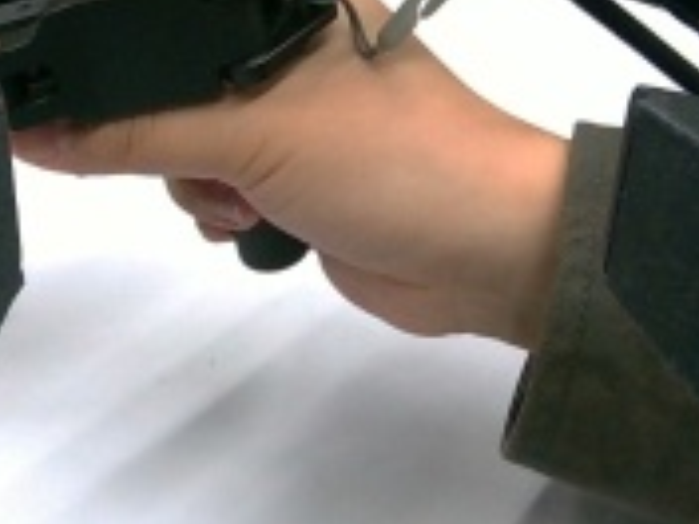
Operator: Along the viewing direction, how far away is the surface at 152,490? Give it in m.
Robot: 0.275 m
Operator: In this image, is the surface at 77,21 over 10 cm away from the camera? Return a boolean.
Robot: true
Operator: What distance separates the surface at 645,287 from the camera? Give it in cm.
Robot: 11.1 cm
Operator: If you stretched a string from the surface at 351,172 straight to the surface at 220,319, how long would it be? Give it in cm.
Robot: 14.1 cm
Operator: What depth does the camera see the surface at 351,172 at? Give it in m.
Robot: 0.212 m
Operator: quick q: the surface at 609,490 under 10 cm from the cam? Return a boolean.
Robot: false
